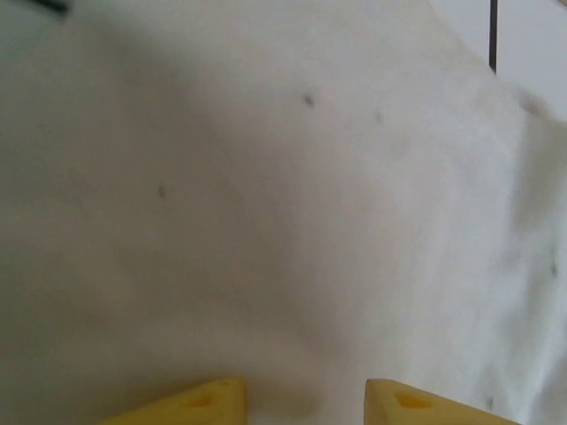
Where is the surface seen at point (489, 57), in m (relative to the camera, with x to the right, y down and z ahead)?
(0.075, -0.056, 0.164)

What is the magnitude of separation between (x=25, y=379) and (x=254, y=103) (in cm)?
7.7

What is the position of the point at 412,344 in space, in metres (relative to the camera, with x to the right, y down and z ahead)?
(0.035, 0.036, 0.121)

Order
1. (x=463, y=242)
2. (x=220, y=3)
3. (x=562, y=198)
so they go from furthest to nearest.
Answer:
(x=562, y=198) > (x=463, y=242) > (x=220, y=3)

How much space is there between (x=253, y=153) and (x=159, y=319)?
45 mm

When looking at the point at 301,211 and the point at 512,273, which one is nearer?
the point at 301,211

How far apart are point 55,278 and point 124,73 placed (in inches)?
1.82

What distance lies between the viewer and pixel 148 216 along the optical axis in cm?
9.7

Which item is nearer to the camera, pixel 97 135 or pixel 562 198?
pixel 97 135

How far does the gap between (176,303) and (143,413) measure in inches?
1.02

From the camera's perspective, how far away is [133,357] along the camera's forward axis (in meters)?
0.089

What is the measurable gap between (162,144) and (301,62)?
0.046 metres

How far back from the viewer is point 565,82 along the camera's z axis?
0.184 meters

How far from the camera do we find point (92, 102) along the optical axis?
9.7 cm

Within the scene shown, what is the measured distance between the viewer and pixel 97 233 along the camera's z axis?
92 mm

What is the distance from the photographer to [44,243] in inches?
3.43

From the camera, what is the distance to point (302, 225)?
0.113m

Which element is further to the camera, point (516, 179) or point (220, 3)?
point (516, 179)

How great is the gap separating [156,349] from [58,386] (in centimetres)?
1.8

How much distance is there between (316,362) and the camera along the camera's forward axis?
0.107 meters

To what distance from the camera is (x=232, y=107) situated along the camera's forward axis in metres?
0.112

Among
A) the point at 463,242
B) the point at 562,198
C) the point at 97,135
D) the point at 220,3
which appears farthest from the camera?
the point at 562,198

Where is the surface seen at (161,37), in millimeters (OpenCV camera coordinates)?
(-28, -41, 108)
